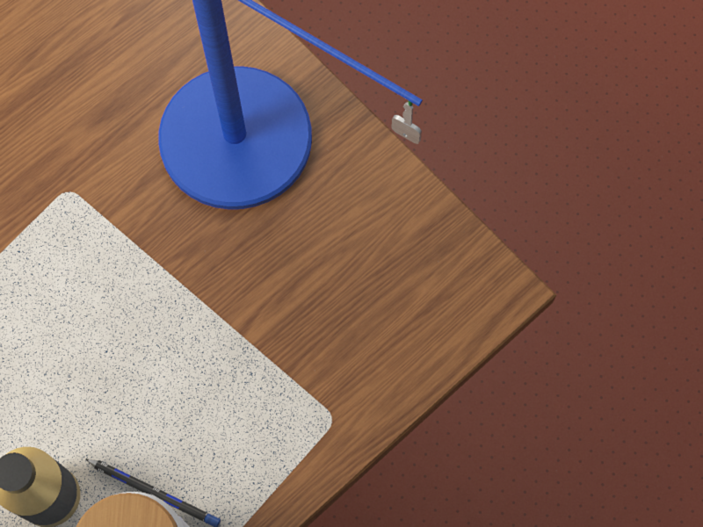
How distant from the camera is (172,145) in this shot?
1202 mm

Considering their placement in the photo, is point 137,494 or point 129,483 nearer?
point 137,494

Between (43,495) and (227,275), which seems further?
(227,275)

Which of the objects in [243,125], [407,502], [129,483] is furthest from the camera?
[407,502]

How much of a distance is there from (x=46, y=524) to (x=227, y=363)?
207mm

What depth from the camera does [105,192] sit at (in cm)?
120.2

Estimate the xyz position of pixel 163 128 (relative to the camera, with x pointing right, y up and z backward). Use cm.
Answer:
(-17.7, 12.7, -120.8)

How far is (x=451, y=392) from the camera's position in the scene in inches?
45.21

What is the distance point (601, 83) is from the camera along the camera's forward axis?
2.012m

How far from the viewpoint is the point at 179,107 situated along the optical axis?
121.5 cm

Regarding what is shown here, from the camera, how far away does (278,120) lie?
1210 millimetres

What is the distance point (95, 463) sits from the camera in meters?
1.113

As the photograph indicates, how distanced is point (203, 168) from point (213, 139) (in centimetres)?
3.1

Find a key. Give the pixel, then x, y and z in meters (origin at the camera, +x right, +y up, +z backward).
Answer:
[407, 126], at (0.041, 0.102, -0.947)

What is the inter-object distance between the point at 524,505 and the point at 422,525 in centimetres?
14.6

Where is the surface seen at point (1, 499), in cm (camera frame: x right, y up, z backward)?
(-27.7, -18.7, -101.4)

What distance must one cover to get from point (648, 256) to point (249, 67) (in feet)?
2.939

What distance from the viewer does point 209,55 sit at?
103.9 cm
